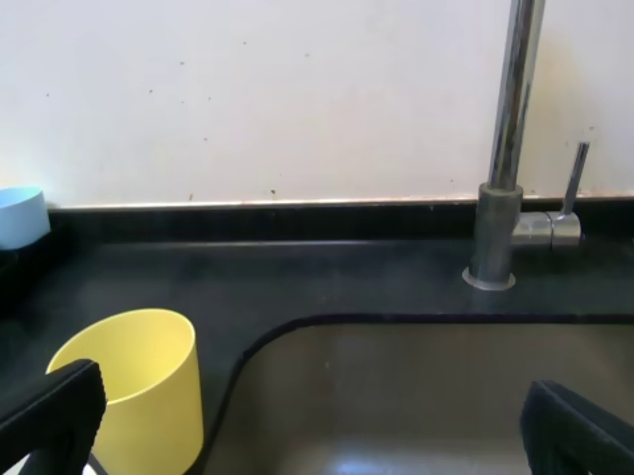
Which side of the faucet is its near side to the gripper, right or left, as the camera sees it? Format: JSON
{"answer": "left"}
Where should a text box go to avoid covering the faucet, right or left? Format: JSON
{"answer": "left"}
